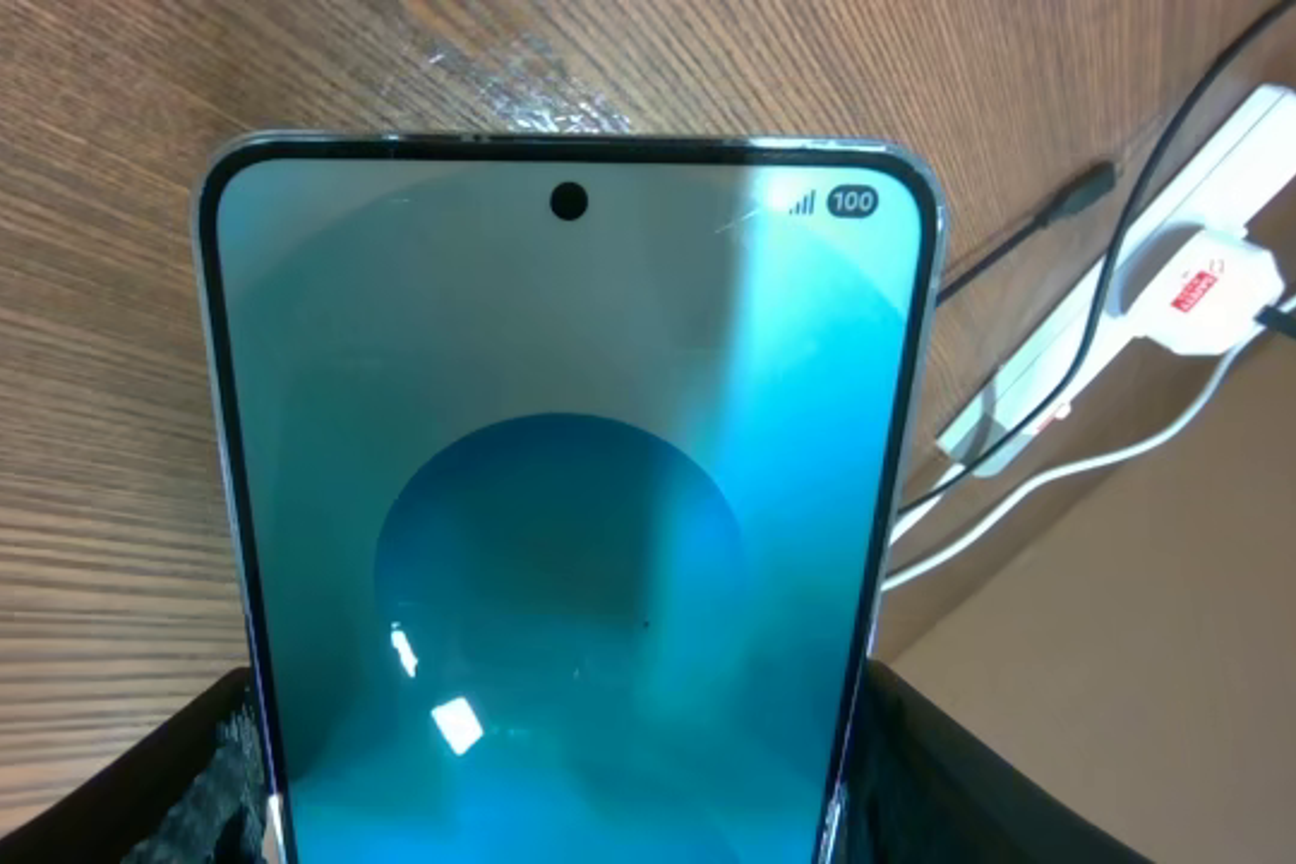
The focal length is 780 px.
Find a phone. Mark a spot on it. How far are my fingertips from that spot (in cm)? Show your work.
Where the fingertips would meet: at (545, 709), depth: about 9.5 cm
Phone: at (565, 339), depth: about 7.5 cm
Ahead = object depth - fingertip depth = 7.5 - 9.5 = -2.0 cm
Right of the fingertips: about 0.2 cm
Down from the fingertips: about -4.3 cm
Distance = sqrt(ahead^2 + right^2 + down^2) = sqrt((-2.0)^2 + 0.2^2 + (-4.3)^2) = 4.7 cm
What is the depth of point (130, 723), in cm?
22.7
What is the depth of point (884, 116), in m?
0.215
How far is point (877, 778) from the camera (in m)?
0.078
